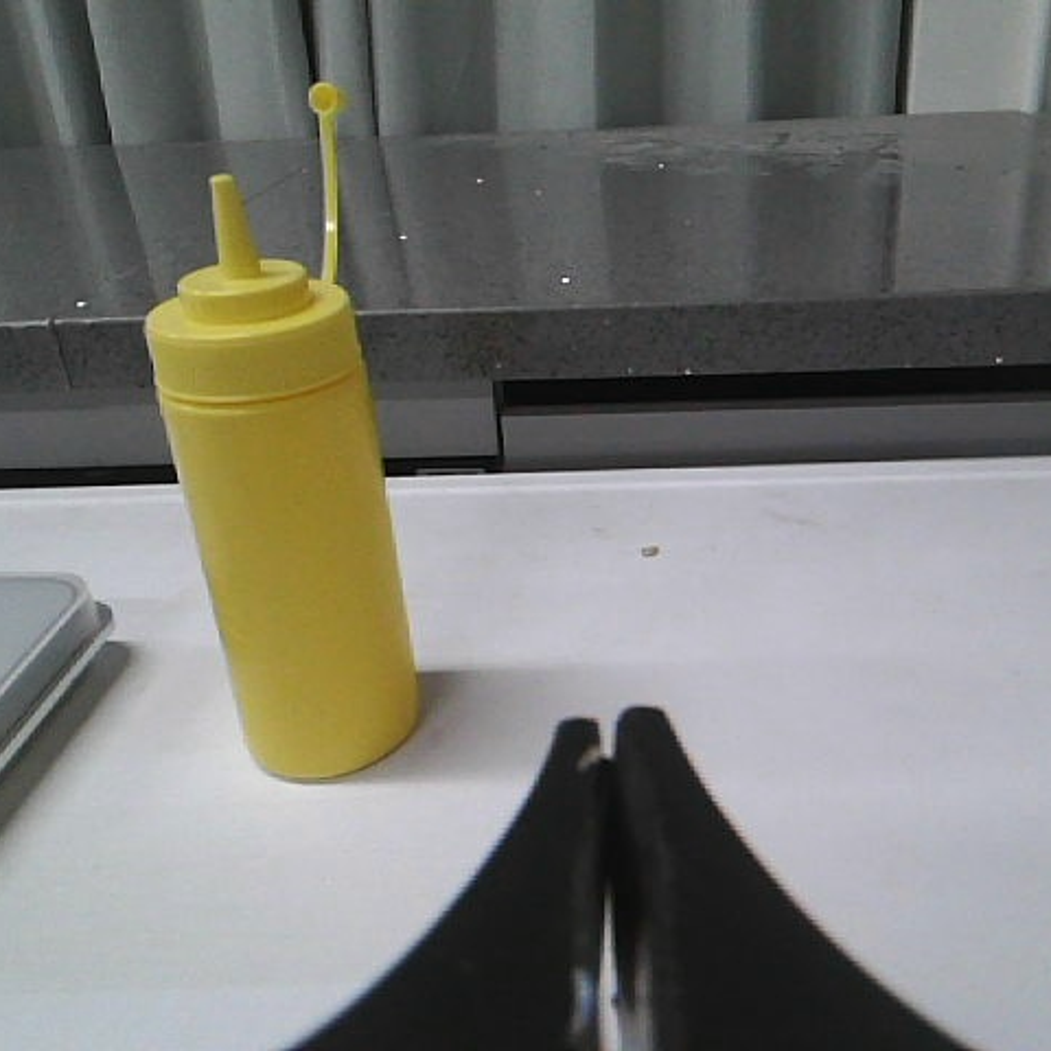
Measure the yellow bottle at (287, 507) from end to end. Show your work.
Real span ≈ 19.5 cm
Edges: (219, 175), (341, 771)
Span in pixels = √((341 - 219)² + (771 - 175)²) = 608 px
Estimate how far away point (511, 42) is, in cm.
104.4
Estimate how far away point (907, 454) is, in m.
0.576
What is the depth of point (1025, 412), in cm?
56.3
